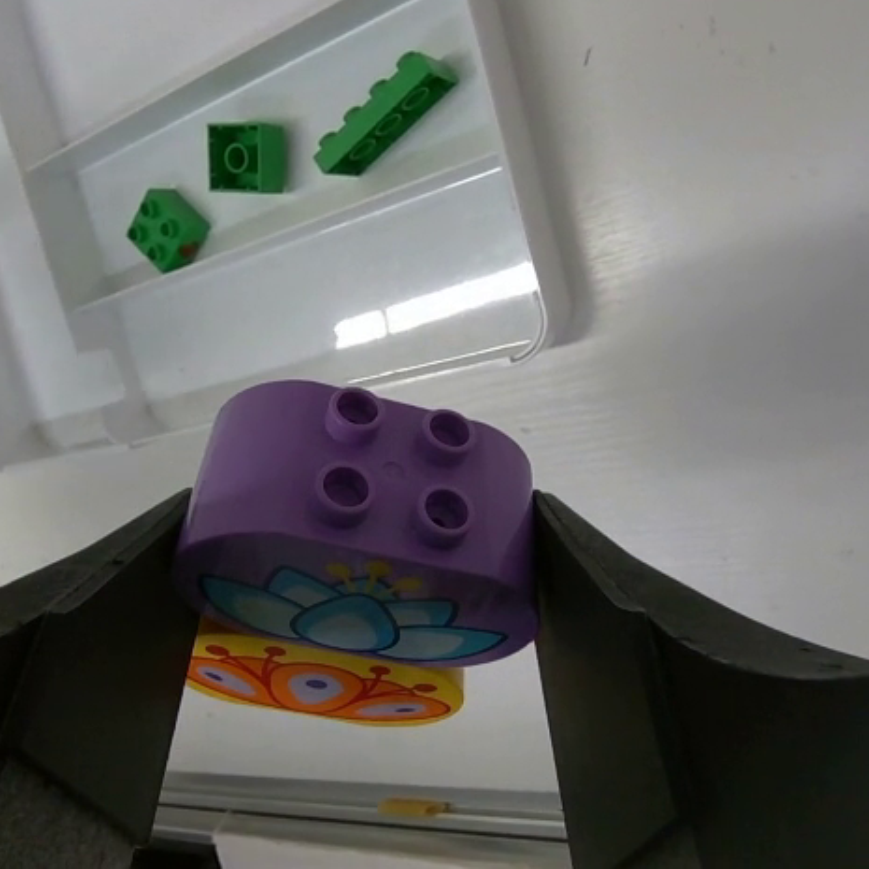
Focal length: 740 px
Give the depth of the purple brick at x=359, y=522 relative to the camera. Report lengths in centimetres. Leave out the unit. 11
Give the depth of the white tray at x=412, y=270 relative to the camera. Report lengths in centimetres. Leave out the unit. 35
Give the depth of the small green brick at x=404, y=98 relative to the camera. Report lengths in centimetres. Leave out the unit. 30
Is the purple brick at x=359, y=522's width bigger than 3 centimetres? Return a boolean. True
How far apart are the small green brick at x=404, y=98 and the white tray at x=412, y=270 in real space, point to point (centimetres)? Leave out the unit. 8
